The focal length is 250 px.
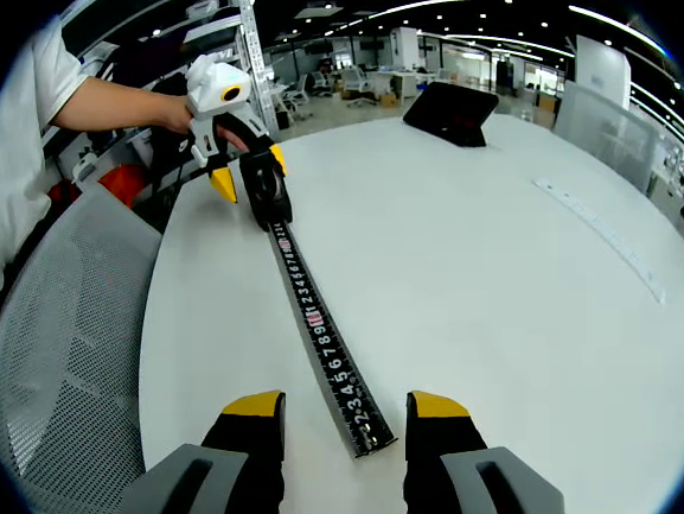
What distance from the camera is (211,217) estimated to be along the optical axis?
13.67 inches

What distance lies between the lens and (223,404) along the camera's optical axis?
0.147 meters

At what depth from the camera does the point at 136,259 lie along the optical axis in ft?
0.913

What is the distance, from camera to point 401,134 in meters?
0.497

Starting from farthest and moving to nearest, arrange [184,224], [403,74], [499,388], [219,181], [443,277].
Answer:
[403,74]
[184,224]
[219,181]
[443,277]
[499,388]

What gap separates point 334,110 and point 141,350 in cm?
446.0

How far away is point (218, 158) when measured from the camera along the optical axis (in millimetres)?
285

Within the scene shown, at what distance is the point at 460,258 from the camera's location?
222 millimetres

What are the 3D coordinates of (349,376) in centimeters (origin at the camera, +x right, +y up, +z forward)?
(0.4, -7.5, 14.5)

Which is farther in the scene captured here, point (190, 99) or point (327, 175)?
point (327, 175)

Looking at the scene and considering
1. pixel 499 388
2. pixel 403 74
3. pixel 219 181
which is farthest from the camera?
pixel 403 74

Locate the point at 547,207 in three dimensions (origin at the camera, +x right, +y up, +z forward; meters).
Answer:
(0.294, 0.076, 0.267)

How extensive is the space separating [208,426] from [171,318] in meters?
0.127

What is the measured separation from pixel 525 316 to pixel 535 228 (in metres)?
0.138

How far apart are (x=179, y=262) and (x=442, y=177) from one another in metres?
0.385

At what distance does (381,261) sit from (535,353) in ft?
0.526

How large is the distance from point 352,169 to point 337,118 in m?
3.648

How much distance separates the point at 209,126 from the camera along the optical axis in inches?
10.67

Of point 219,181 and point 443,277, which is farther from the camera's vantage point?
point 219,181

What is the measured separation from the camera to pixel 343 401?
0.435 ft

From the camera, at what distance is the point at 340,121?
3261mm

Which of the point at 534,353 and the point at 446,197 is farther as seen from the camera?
the point at 446,197

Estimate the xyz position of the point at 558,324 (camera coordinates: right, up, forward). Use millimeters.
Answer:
(188, -56, 151)
